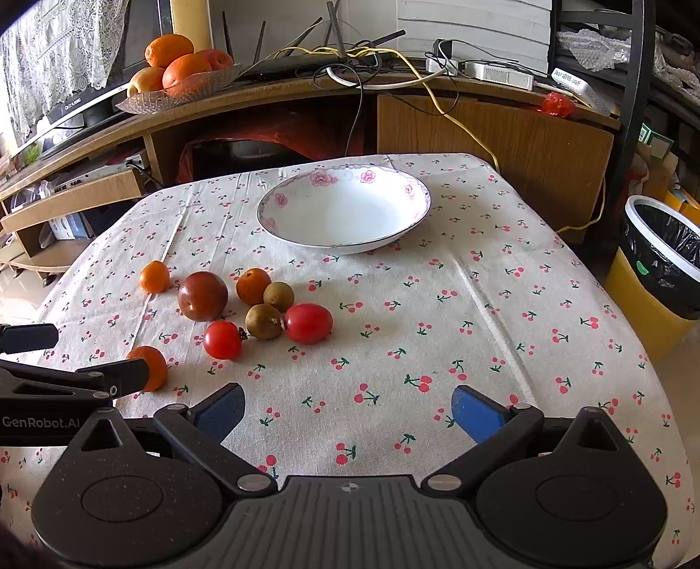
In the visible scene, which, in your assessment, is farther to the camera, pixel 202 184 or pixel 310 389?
pixel 202 184

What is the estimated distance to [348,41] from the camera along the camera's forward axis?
1.887 ft

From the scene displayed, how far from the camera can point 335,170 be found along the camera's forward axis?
389 mm

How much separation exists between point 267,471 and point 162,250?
11.59 inches

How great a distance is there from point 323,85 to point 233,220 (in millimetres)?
244

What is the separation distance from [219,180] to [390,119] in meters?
0.280

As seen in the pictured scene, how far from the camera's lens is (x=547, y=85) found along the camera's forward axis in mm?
433

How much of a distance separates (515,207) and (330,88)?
1.016 ft

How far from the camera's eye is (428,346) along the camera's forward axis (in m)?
0.230

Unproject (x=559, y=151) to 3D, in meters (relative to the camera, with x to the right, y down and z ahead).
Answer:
(0.351, -0.266, 0.421)

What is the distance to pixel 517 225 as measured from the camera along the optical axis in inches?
12.92

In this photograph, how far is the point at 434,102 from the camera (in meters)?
0.399

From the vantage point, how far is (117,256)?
33.4cm

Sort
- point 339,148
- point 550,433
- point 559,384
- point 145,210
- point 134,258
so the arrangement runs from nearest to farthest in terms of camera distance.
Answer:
point 550,433 → point 559,384 → point 134,258 → point 145,210 → point 339,148

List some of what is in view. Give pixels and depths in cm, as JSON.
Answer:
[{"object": "floral bowl", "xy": [345, 210], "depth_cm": 35.8}]

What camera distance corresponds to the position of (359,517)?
0.157 ft

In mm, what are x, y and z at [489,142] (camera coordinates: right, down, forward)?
(220, -265, 439)

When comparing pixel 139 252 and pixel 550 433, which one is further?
pixel 139 252
